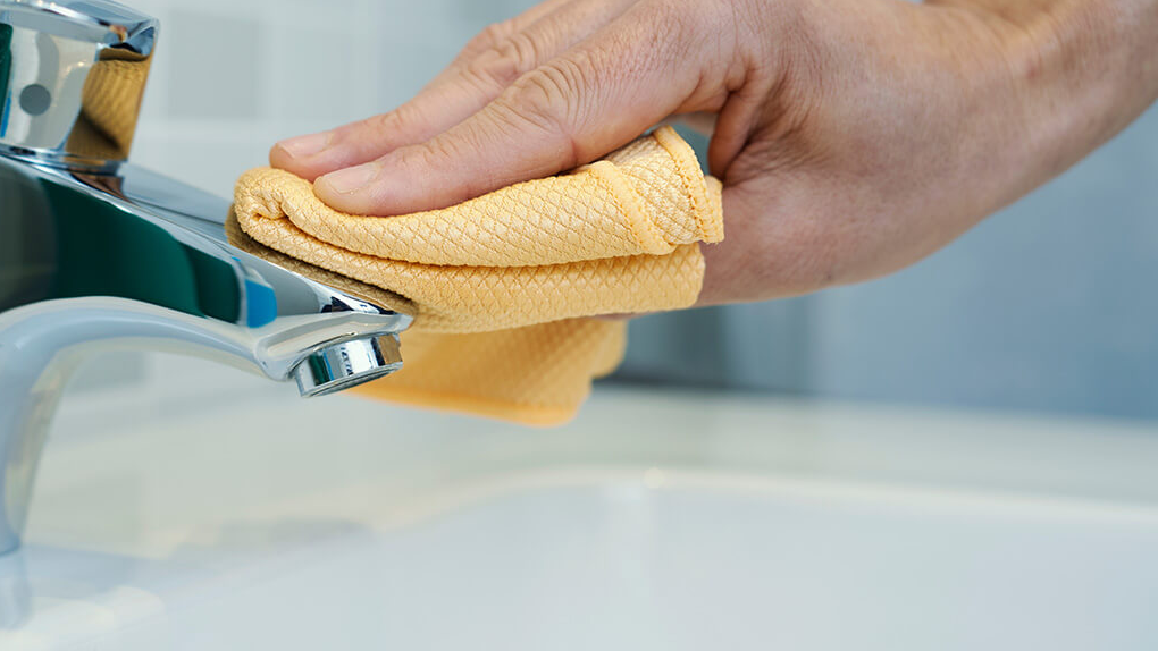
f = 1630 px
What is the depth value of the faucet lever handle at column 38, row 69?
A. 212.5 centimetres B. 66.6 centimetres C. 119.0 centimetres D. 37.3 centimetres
D.
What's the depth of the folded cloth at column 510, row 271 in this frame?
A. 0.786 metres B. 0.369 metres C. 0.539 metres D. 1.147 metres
B.
